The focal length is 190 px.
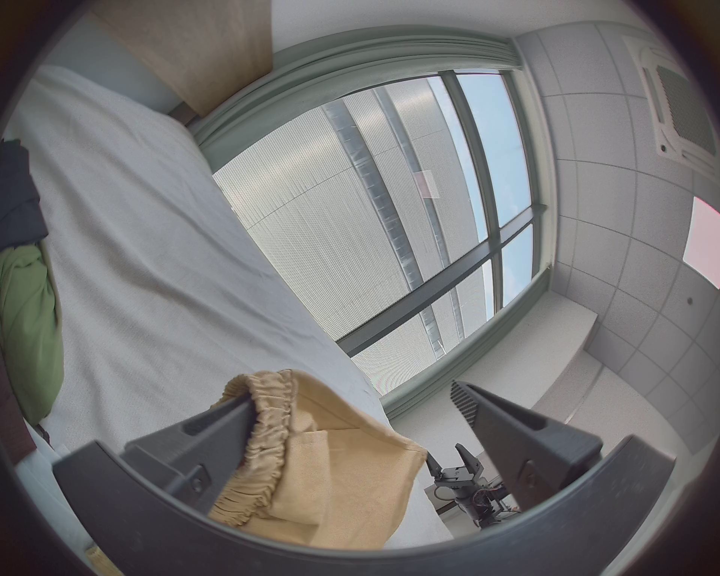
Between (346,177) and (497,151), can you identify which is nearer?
(346,177)

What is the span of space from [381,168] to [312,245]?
24.44 inches

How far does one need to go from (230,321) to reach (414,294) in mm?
1324

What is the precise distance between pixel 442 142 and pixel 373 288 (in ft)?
3.789

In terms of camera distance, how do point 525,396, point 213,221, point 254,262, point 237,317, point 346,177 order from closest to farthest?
1. point 237,317
2. point 213,221
3. point 254,262
4. point 346,177
5. point 525,396

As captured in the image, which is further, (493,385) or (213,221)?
(493,385)

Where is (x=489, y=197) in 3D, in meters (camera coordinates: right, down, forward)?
(1.069, -0.750, 1.310)

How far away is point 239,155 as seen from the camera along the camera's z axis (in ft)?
2.454

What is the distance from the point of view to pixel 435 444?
1419mm

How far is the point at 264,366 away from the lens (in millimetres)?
373

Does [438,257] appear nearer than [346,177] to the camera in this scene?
No

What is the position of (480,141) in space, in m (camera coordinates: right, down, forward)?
(0.917, -1.113, 1.087)

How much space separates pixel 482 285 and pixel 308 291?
4.946 feet

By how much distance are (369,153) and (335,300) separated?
36.85 inches

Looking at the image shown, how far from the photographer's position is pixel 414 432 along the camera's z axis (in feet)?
5.202

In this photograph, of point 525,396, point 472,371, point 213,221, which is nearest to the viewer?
point 213,221

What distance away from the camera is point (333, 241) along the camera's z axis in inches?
44.07

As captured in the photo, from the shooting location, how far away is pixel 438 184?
1.201 m

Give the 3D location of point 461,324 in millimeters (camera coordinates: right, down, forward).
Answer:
(963, 334, 1678)

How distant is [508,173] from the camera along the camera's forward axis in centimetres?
137.3

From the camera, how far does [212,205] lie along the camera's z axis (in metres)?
0.520

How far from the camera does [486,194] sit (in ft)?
4.305

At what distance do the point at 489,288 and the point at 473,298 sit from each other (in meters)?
0.254
